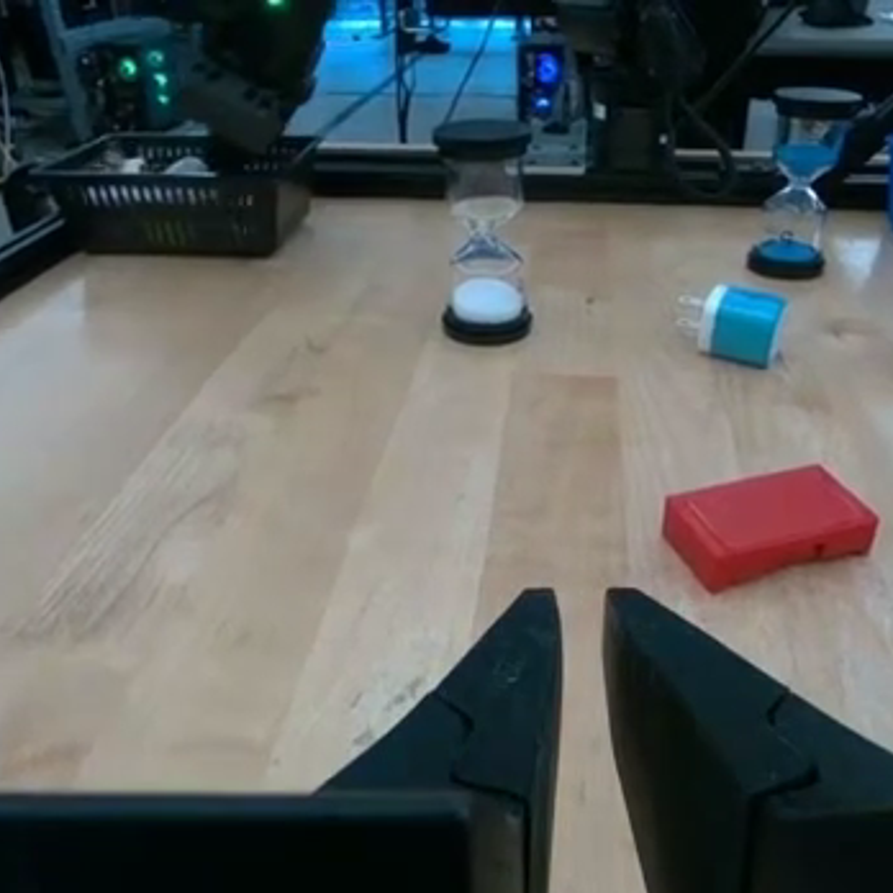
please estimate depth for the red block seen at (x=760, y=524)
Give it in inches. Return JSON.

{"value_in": 10.5}

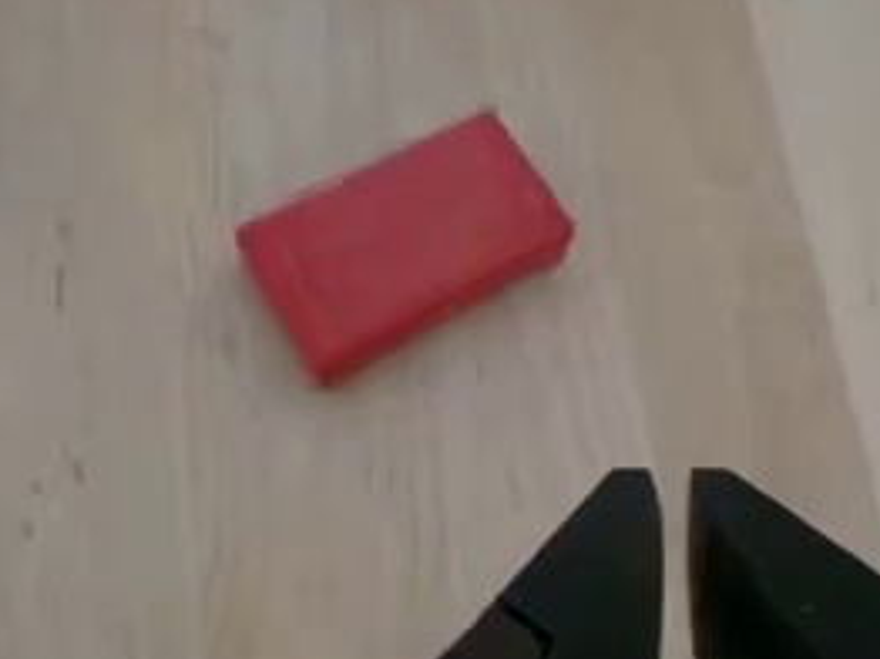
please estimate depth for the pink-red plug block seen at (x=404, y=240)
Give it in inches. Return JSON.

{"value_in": 8.7}

